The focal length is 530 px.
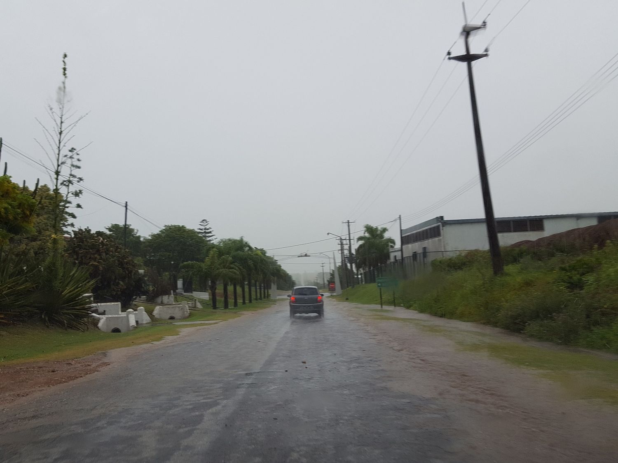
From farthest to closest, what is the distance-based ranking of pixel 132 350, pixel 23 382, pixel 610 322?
pixel 132 350, pixel 610 322, pixel 23 382

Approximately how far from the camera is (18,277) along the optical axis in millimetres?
18812

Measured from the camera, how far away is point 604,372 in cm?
878

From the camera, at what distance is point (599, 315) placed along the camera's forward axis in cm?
1260

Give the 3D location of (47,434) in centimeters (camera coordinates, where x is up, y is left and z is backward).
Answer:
(-223, 287, -582)

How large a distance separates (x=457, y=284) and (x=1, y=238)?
19196 millimetres

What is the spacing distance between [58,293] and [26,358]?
6987 mm

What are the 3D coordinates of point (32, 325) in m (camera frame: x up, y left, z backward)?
(-3.39, 9.98, -19.06)

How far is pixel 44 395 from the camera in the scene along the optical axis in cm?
834

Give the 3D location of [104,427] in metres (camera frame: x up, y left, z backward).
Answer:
(-2.22, 2.31, -5.97)

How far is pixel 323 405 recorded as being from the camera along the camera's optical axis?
22.4ft

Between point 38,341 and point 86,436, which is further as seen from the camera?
point 38,341

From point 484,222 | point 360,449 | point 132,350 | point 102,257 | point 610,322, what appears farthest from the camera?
point 484,222

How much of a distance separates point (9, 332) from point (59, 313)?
10.3 ft

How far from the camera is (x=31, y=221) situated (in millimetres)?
16312

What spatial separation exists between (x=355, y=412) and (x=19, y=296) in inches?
640

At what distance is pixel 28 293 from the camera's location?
19531 millimetres

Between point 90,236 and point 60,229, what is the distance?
3.67 m

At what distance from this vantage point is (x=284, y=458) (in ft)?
15.6

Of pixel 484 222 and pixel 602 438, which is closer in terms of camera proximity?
pixel 602 438

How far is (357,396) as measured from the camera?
7.34 meters

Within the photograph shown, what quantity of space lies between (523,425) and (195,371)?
6.24 metres
